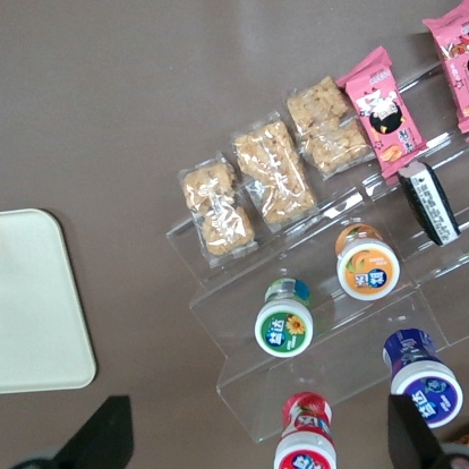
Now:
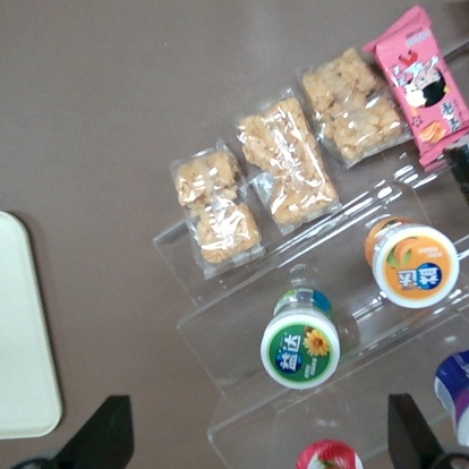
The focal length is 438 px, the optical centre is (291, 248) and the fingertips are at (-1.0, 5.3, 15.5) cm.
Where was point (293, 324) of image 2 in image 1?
[278, 312]
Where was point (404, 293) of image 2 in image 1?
[359, 290]
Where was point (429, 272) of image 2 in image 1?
[377, 275]
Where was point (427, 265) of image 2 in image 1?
[376, 270]
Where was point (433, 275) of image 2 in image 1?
[380, 277]
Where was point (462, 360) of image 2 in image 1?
[402, 337]
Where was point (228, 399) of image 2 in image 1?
[231, 361]
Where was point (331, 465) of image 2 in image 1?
[306, 409]
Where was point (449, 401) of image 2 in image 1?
[390, 366]
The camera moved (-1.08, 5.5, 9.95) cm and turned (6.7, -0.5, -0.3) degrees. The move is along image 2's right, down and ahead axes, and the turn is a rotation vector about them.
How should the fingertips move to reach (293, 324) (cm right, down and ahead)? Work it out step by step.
Same point in image 1: (278, 312)
Lens distortion: small
Without the rotation = (278, 312) rotated by (-6.7, 0.5, 0.3) degrees = (281, 365)
Disparity in y = 365 - 324 = 41 px
Pixels from centre = 365 - 248 = 117 px
Depth = (focal length * move down - pixels from centre * move ahead) / disparity = (438 * 5.5 - 117 * 9.95) / 41 = (2409 - 1164.15) / 41 = 1244.85 / 41 = 30.4 cm
Right of the camera = (x - centre x) * depth / focal length = (293 - 291) * 30.4 / 438 = 0.1 cm
Down from the camera = (y - centre y) * depth / focal length = (324 - 248) * 30.4 / 438 = 5.3 cm
From the fingertips = (right, down, depth) - fingertips = (0.1, 5.3, 30.4) - (-1.0, 5.3, 15.5) = (1.1, 0.0, 14.9) cm
Between the fingers? no
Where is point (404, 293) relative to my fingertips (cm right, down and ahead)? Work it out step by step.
Same point in image 1: (359, 290)
Lens distortion: small
Without the rotation = (359, 290) rotated by (-6.7, 0.5, 0.3) degrees = (364, 343)
Disparity in y = 343 - 293 = 50 px
Pixels from centre = 343 - 248 = 95 px
Depth = (focal length * move down - pixels from centre * move ahead) / disparity = (438 * 5.5 - 95 * 9.95) / 50 = (2409 - 945.25) / 50 = 1463.75 / 50 = 29.3 cm
Right of the camera = (x - centre x) * depth / focal length = (404 - 291) * 29.3 / 438 = 7.6 cm
Down from the camera = (y - centre y) * depth / focal length = (293 - 248) * 29.3 / 438 = 3.0 cm
From the fingertips = (right, down, depth) - fingertips = (7.6, 3.0, 29.3) - (-1.0, 5.3, 15.5) = (8.6, -2.3, 13.8) cm
Between the fingers? no
